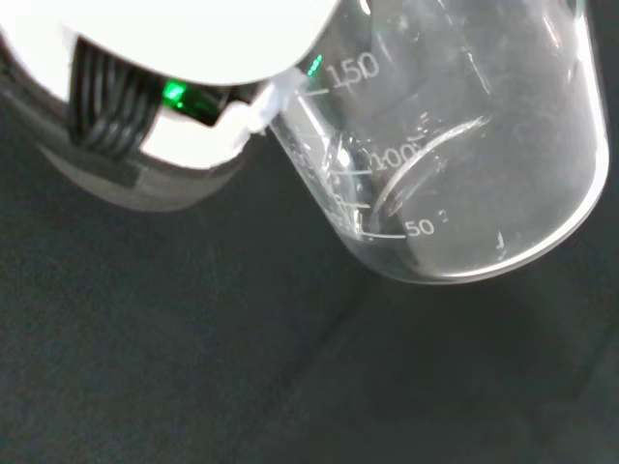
[INFO] the spot at pixel x=514, y=310 depth (cm): 38
[INFO] depth reading for the spot at pixel x=405, y=344 (cm): 34
[INFO] the spot at pixel x=14, y=170 range from camera (cm): 22
[INFO] the spot at pixel x=305, y=295 depth (cm): 30
[INFO] measured depth of the spot at pixel x=309, y=246 (cm): 29
[INFO] the spot at pixel x=81, y=152 distance from lens (cm): 13
[INFO] distance from camera to the spot at pixel x=111, y=103 (cm): 12
